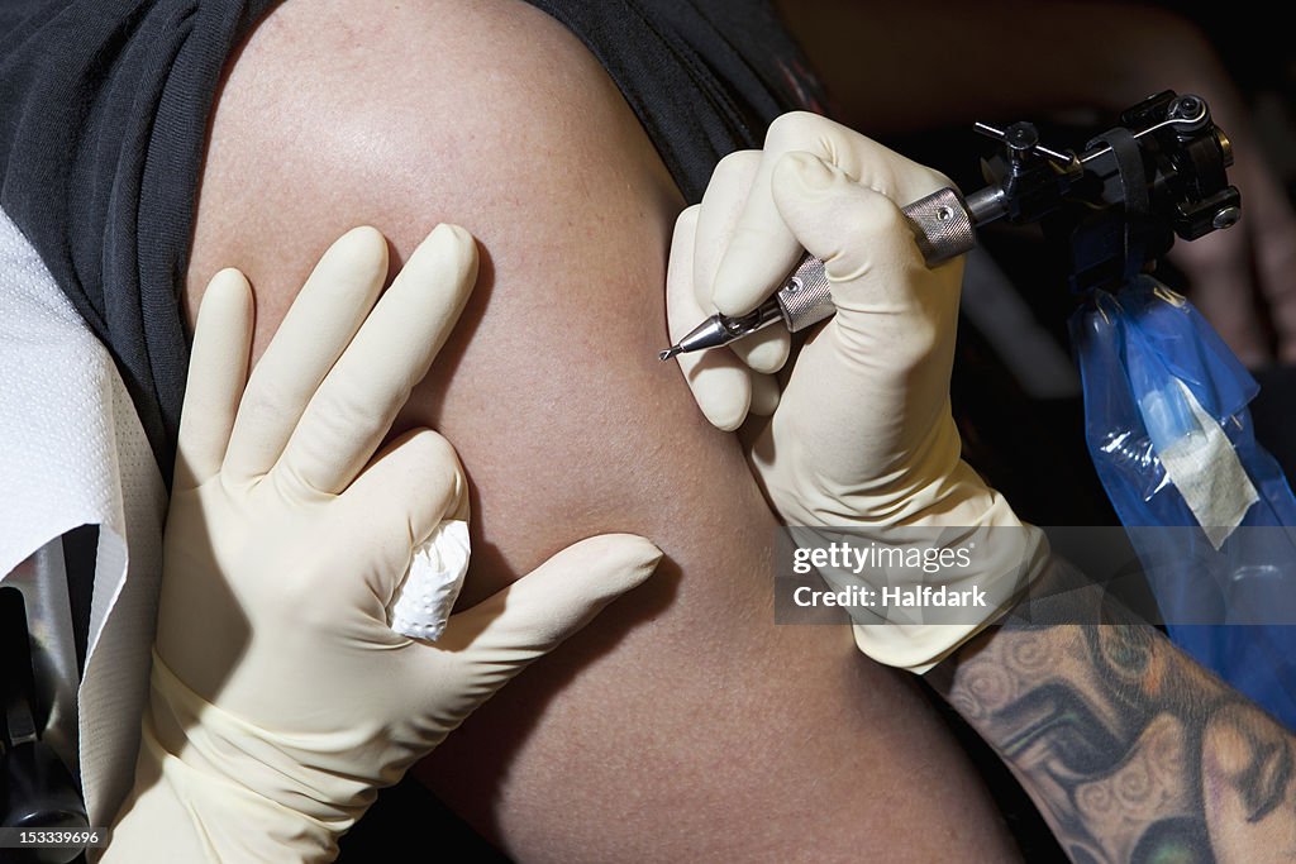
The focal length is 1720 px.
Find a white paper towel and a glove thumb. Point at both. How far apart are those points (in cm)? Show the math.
White paper towel: pixel (432, 583), depth ~ 44.1 cm
Glove thumb: pixel (549, 601), depth ~ 45.2 cm
Difference in the image plane ~ 3.0 cm
Depth difference = 45.2 - 44.1 = 1.1 cm
Distance = sqrt(difference in the image plane**2 + depth difference**2) = sqrt(3.0**2 + 1.1**2) = 3.2 cm
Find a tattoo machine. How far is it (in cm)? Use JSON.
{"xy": [1053, 195], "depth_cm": 44.9}
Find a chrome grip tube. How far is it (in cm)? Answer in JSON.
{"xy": [929, 235], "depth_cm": 44.8}
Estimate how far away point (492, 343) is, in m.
0.453
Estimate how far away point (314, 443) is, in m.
0.447
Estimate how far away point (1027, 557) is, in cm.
49.8
